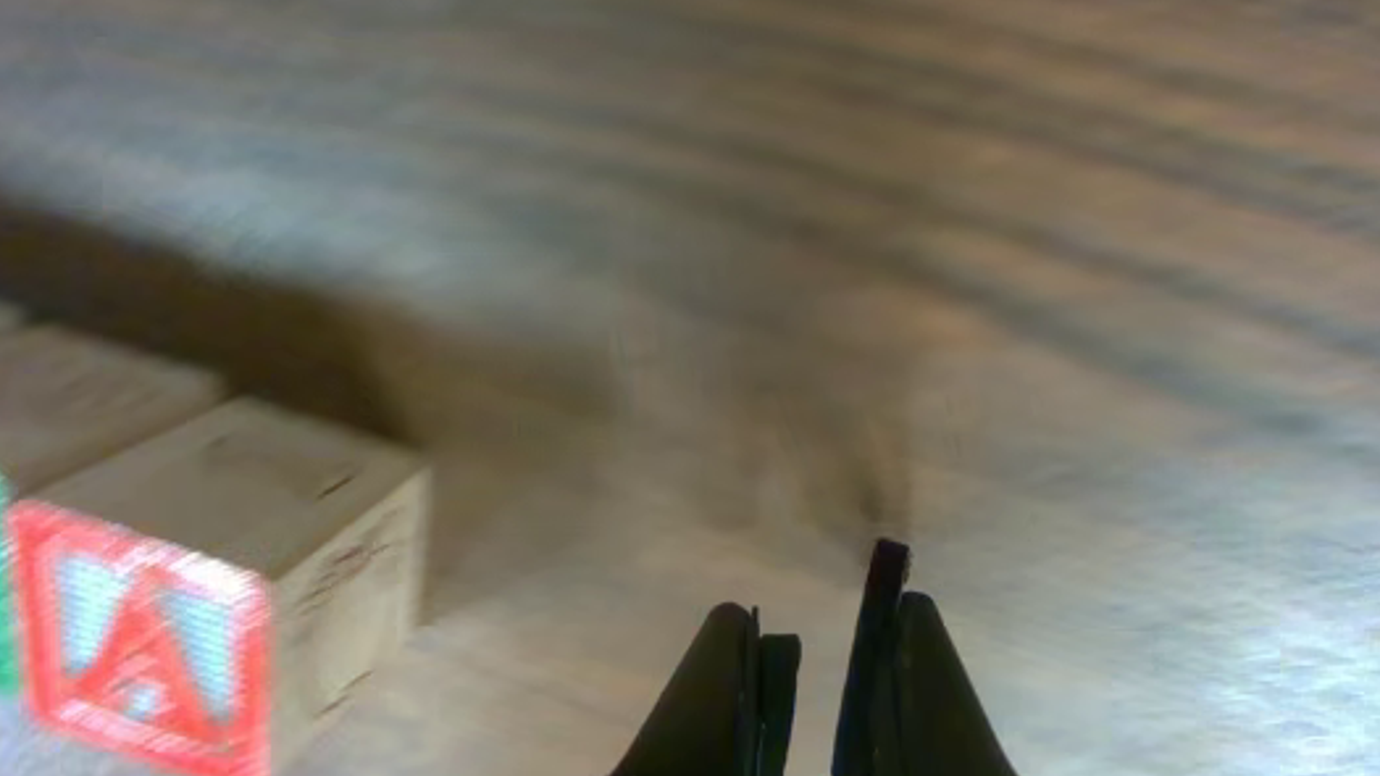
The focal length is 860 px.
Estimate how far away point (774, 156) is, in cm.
9.2
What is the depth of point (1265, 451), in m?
0.092
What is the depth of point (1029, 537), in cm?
10.0
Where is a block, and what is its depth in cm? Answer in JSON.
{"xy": [224, 601], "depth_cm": 8.5}
